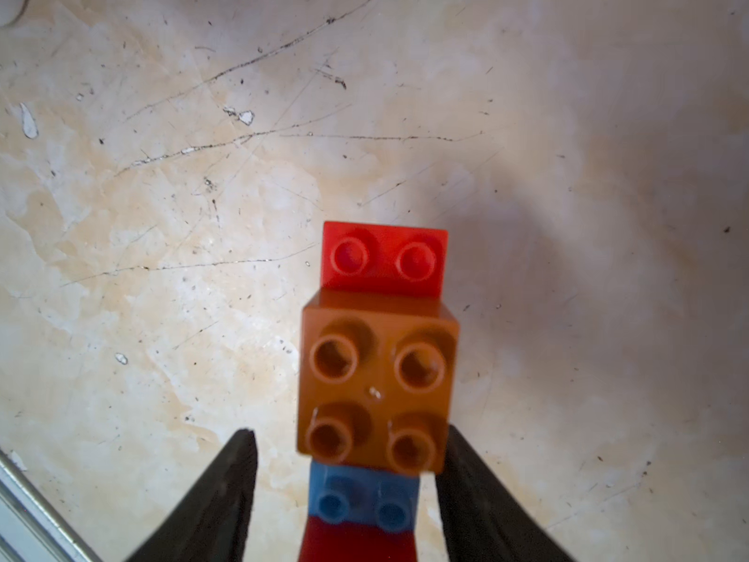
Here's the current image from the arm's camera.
With respect to the gripper's fingertips, which is farther: the red block near (377, 258) or the blue block near (355, 494)?
Answer:
red block
Judging by the camera view, is the orange block near (377, 342) within 3.4 centimetres of the gripper's fingertips, straight-line? Return a boolean.
Answer:
false
